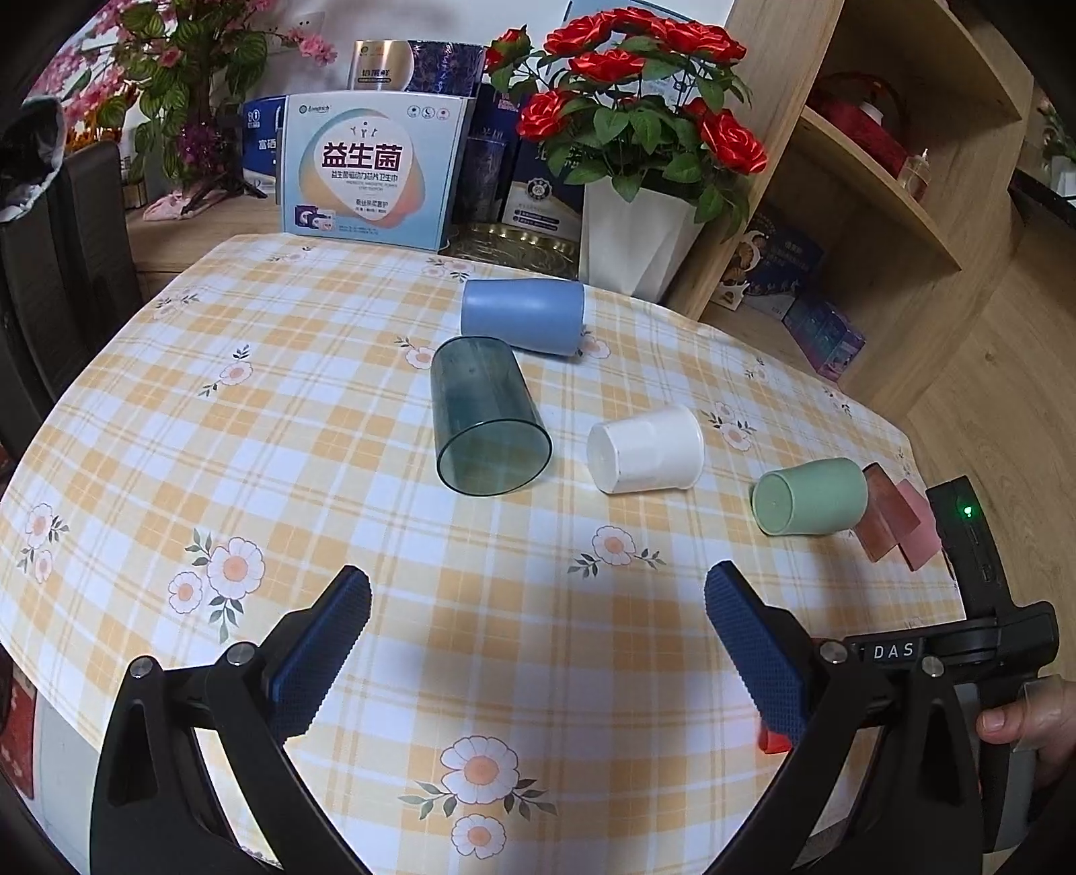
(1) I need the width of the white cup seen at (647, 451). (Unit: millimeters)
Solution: Around 53mm.
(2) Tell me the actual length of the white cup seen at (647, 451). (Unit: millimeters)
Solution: Around 85mm.
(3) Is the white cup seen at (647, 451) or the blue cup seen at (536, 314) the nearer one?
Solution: The white cup.
